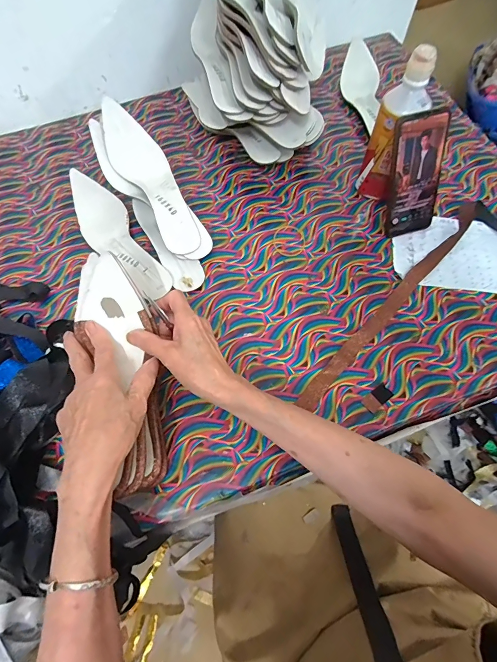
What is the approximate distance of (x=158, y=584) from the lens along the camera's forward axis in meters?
0.930

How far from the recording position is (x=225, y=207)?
1.901 feet

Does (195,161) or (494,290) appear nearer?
(494,290)

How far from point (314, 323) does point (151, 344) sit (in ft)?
0.758

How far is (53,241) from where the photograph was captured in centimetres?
55.7

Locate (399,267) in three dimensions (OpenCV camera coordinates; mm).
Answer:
(231, -98, 519)

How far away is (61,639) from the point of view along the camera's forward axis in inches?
9.52

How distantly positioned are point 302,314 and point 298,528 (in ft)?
0.984

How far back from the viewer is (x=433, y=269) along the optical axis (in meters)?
0.521

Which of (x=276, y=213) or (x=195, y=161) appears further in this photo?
(x=195, y=161)

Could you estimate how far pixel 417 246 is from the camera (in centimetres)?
53.7

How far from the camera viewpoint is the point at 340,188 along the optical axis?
58.6cm

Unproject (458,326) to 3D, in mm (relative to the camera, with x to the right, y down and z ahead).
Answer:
(298, -6, 485)

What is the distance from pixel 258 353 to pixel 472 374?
286mm

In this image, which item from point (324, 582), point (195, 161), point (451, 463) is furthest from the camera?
point (451, 463)

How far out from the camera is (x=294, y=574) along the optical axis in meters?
0.445

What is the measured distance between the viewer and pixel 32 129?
2.214ft

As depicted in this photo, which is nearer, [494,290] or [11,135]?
[494,290]

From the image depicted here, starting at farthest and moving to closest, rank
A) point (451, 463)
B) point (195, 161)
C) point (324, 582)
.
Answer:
point (451, 463)
point (195, 161)
point (324, 582)

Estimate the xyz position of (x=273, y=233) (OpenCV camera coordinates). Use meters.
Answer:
(0.040, -0.158, 0.553)

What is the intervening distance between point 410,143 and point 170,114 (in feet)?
1.552

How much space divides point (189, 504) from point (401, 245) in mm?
478

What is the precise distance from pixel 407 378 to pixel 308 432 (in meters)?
0.186
